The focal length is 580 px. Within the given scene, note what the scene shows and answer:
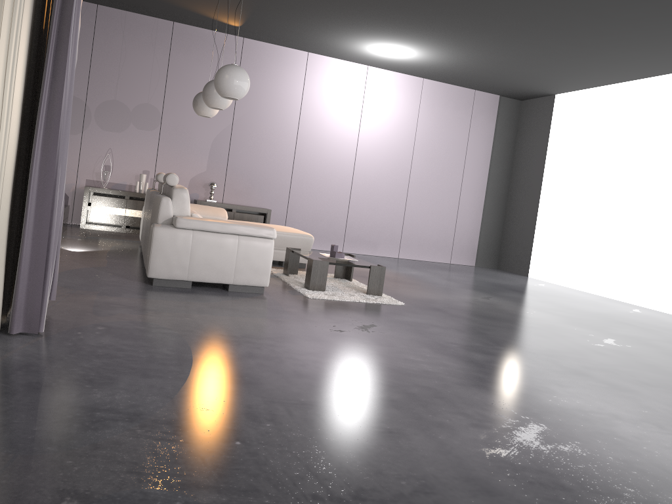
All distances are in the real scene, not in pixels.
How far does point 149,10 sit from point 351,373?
6672mm

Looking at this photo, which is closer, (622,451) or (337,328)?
(622,451)

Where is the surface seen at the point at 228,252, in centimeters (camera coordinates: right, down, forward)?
(-83, 23, 447)

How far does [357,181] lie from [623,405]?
671cm

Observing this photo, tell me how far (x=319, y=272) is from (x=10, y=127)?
2.93 meters

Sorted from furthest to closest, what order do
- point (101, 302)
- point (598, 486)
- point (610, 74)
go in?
1. point (610, 74)
2. point (101, 302)
3. point (598, 486)

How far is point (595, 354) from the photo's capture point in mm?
4056

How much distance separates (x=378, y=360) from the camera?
10.2ft

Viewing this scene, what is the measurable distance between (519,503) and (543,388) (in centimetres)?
139

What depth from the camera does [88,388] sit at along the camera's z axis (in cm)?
216

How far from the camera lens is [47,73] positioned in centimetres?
260

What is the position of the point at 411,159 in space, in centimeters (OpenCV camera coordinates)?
(125, -106, 960)

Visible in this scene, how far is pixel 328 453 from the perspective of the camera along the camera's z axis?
1889mm

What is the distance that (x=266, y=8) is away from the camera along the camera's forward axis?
23.1 ft

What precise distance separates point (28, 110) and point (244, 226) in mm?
1975

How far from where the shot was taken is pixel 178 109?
8.31m

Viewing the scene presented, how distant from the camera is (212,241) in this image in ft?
14.5

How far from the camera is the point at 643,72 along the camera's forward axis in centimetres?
755

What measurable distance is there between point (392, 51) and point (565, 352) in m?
5.41

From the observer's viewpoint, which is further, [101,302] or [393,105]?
[393,105]

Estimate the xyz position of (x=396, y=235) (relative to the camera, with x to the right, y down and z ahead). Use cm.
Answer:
(99, 21, 963)

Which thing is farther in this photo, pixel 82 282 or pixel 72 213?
pixel 72 213

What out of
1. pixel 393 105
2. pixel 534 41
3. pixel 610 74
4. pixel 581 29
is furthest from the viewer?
pixel 393 105
